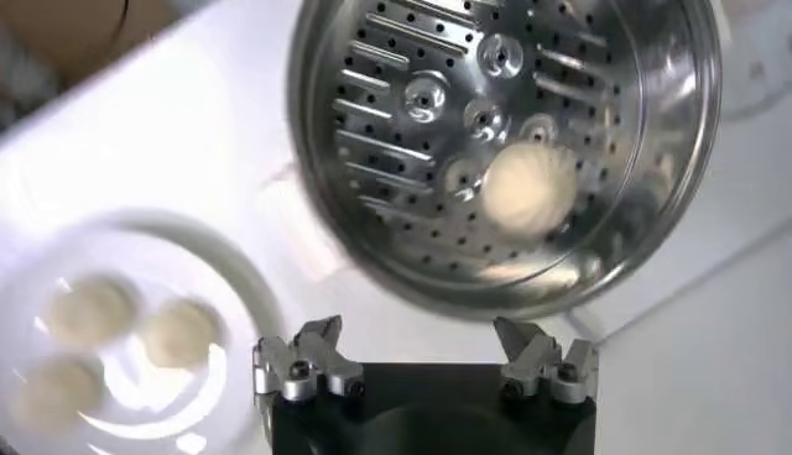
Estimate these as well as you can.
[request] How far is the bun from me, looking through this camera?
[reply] 30.9cm.
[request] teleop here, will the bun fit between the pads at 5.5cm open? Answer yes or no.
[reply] No.
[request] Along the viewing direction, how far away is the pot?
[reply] 34.0cm.
